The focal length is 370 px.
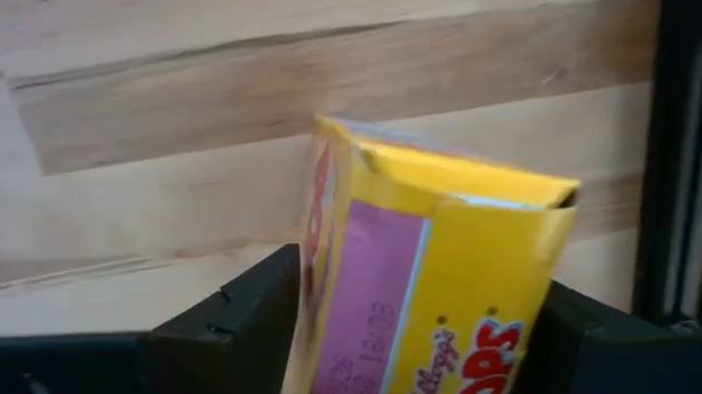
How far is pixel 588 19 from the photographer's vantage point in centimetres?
18.7

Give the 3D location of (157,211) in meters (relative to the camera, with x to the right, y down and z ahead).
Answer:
(-0.090, 0.007, 0.171)

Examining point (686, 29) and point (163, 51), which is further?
point (686, 29)

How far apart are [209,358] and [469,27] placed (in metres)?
0.180

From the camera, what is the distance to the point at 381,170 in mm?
61

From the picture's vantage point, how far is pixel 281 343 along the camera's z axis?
78 millimetres

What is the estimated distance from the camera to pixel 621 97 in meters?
0.203

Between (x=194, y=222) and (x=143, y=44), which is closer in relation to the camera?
(x=143, y=44)

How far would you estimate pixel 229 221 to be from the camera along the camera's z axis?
178 millimetres

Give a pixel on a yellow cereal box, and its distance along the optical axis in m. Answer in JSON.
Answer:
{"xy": [440, 275], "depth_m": 0.061}

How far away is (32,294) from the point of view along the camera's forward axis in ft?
0.557

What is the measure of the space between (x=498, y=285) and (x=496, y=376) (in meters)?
0.019

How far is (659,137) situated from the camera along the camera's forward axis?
8.08 inches

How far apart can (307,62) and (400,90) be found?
0.152 ft

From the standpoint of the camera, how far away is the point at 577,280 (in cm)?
23.4

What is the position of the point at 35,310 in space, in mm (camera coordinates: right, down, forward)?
(-148, 53, 172)

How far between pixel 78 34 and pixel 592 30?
0.788ft

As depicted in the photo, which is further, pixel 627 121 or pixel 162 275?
pixel 627 121
